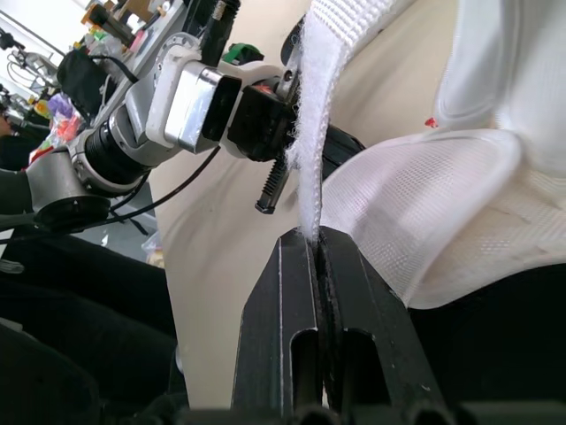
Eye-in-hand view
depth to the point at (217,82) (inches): 7
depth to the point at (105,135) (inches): 12
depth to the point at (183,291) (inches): 12
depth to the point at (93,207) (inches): 13
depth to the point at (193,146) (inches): 8
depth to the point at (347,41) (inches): 3
